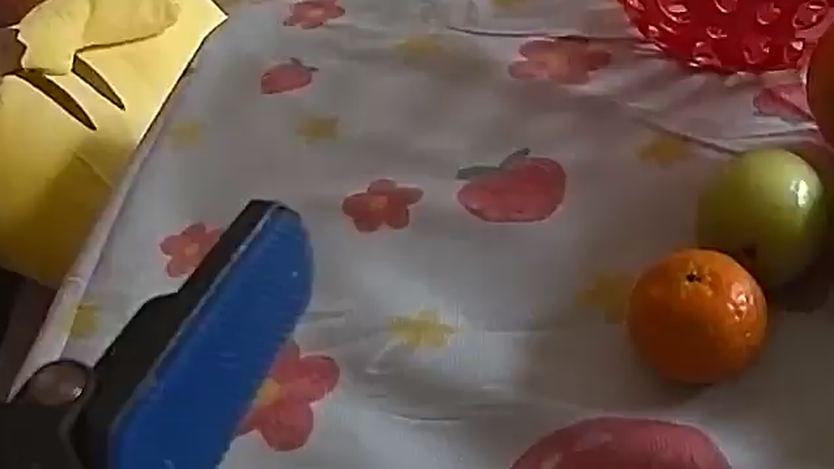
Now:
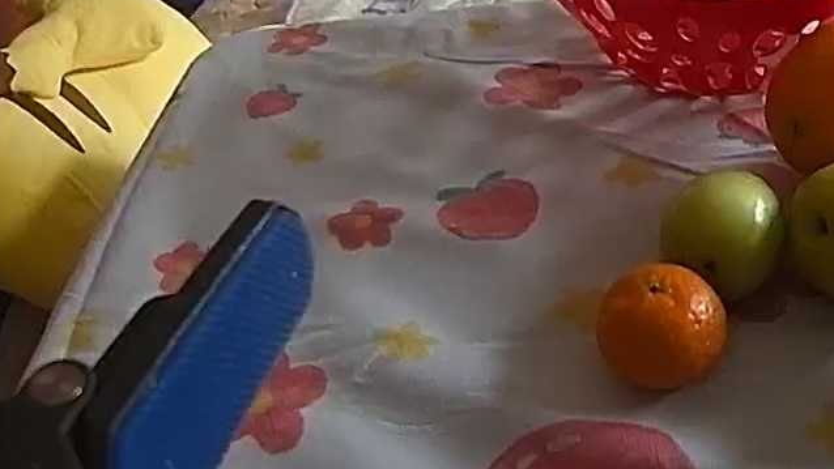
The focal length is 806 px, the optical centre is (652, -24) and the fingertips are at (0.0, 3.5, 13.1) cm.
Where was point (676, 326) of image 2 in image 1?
[715, 317]
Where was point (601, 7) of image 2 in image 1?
out of view
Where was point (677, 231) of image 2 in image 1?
[715, 214]
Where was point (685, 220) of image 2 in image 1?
[723, 201]
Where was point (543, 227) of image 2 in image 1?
[571, 209]
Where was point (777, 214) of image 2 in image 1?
[820, 197]
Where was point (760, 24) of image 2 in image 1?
out of view
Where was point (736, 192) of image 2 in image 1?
[777, 173]
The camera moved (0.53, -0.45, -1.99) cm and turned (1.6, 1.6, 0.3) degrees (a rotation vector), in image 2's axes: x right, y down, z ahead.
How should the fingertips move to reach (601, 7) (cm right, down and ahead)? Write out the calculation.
In image 1: out of view, so can't triangulate
Depth ≈ 37.9 cm
Right of the camera = (x − centre x) × depth / focal length = (601 − 652) × 37.9 / 806 = -2.4 cm
Down from the camera = (y − centre y) × depth / focal length = (7 − (-24)) × 37.9 / 806 = 1.5 cm
Offset = (right, down, depth) − fingertips = (-2.4, 1.5, 37.9) − (0.0, 3.5, 13.1) = (-2.4, -2.0, 24.8) cm
Is that point where the fingertips would close? no
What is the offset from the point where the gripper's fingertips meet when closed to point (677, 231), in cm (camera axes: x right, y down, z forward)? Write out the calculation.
In image 1: (715, 214)
Lens distortion: small
With the camera's turn undone = (715, 214) rotated by (-1.6, -1.6, -0.3) degrees = (694, 238)
Disparity in x = 694 − 677 = 17 px
Pixels from centre = 694 − 652 = 42 px
Depth = (focal length × move right − pixels from centre × move ahead) / disparity = (806 × 0.53 − 42 × (-1.99)) / 17 = (427.18 − (-83.58)) / 17 = 510.76 / 17 = 30.0 cm
Right of the camera ≈ 1.0 cm
Down from the camera ≈ 9.9 cm
Offset = (right, down, depth) − fingertips = (1.0, 9.9, 30.0) − (0.0, 3.5, 13.1) = (1.0, 6.4, 16.9) cm
Is that point where the fingertips would close? no
